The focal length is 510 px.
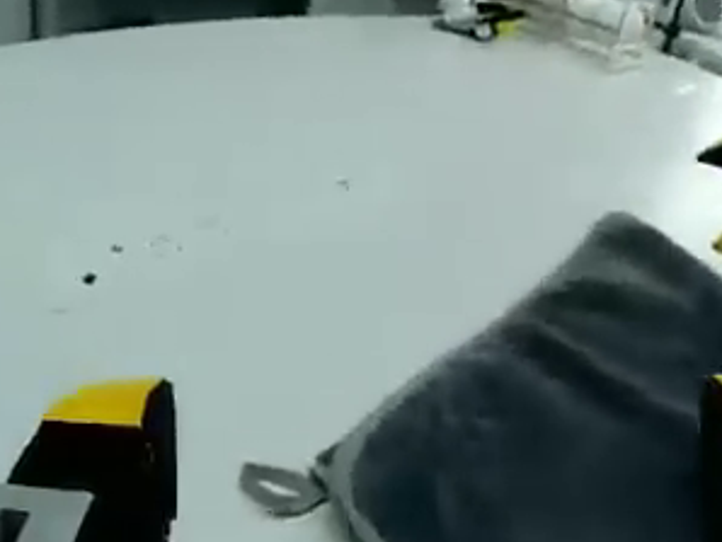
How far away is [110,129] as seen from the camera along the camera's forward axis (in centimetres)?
44.6

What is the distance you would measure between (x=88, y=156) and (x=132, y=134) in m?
0.06

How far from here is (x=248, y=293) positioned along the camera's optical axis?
30.8 cm

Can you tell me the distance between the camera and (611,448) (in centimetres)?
22.3

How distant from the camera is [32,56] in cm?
58.4

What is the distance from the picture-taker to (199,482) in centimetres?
20.6

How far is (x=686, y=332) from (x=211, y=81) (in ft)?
1.86

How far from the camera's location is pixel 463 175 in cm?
47.4

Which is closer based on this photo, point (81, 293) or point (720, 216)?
point (81, 293)

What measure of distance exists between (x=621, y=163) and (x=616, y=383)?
1.339ft

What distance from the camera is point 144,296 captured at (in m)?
0.29

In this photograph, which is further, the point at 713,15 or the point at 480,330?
the point at 713,15

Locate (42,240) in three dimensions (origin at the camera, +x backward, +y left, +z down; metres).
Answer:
(-0.309, 0.223, -0.009)

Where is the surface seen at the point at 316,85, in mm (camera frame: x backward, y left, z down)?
(-621, 61, -232)

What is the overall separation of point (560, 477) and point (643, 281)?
0.16 metres

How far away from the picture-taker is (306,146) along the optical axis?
476mm

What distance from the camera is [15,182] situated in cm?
35.3

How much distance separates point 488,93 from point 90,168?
55.6 cm

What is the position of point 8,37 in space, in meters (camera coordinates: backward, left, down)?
(-1.751, 1.655, -0.920)

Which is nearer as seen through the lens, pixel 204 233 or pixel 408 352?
pixel 408 352

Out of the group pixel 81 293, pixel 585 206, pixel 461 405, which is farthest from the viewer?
pixel 585 206

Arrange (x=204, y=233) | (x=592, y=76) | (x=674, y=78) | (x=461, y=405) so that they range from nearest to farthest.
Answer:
(x=461, y=405) → (x=204, y=233) → (x=592, y=76) → (x=674, y=78)
